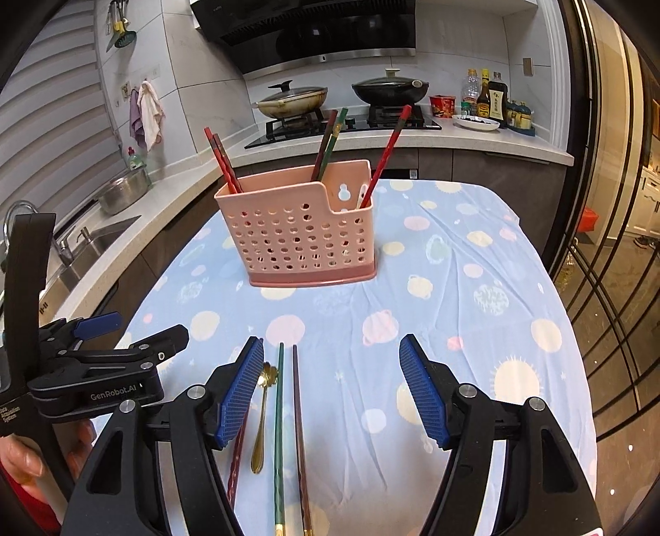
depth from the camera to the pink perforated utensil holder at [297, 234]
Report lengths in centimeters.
29.5 centimeters
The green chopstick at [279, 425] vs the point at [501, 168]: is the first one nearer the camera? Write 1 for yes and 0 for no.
1
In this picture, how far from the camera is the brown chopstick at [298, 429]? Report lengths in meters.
0.207 meters
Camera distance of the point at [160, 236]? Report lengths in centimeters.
56.6 centimeters
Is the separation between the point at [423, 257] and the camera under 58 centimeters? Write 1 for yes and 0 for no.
1
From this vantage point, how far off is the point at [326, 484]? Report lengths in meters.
0.166 meters
